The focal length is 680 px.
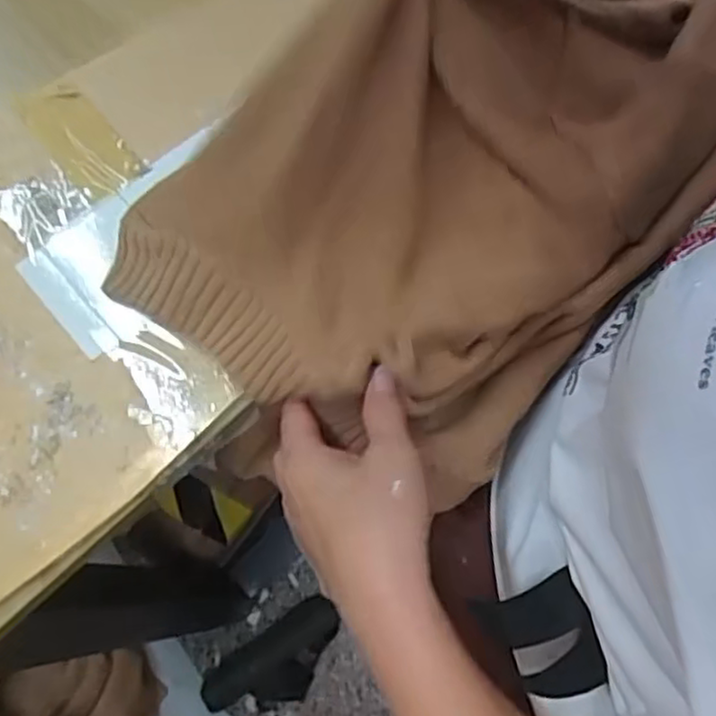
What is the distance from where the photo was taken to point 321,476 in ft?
1.01

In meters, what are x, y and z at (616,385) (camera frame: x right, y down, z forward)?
(0.088, 0.009, 0.226)

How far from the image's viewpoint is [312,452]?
0.33 meters

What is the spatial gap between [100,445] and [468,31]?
277 millimetres

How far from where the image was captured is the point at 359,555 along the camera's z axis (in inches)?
10.99

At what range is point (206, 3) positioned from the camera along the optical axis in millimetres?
450

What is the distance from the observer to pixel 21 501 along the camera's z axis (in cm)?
35.7

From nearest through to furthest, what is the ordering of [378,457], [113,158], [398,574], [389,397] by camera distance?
[398,574] < [378,457] < [389,397] < [113,158]

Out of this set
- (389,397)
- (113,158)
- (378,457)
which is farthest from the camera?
(113,158)

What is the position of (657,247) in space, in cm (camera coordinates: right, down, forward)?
(16.1, -6.0, 35.3)

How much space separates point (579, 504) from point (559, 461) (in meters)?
0.03

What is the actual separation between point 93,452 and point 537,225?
0.845 feet

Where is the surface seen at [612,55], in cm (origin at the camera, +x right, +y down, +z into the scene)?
(13.8, -16.4, 35.2)

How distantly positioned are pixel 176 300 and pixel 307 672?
0.73 metres

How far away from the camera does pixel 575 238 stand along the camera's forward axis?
1.129ft

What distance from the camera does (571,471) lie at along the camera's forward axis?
29.8cm

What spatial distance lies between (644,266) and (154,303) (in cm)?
26.5

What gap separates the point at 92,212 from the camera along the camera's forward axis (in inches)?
15.94

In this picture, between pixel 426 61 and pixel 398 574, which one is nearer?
pixel 398 574

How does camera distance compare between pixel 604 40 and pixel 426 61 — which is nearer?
pixel 426 61

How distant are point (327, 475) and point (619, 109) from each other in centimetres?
24.0

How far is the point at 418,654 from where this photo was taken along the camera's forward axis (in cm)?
26.1

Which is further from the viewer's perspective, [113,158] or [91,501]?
[113,158]
